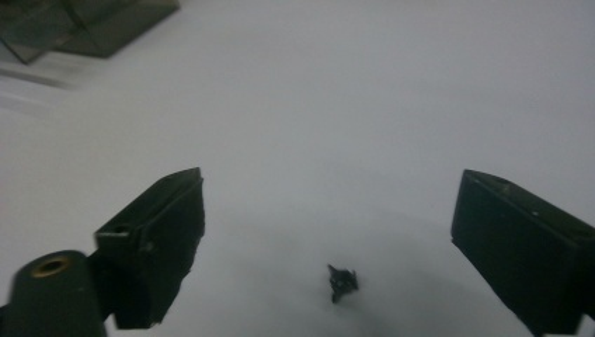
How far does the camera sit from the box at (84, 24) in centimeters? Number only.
30.2
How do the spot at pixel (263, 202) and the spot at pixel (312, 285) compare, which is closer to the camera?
spot at pixel (312, 285)
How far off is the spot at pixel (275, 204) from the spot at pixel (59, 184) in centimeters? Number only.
15.8
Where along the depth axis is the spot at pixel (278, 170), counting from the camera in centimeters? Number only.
19.8
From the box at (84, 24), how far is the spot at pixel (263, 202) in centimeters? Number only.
27.9
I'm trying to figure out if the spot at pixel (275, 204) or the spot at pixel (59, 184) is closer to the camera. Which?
spot at pixel (275, 204)
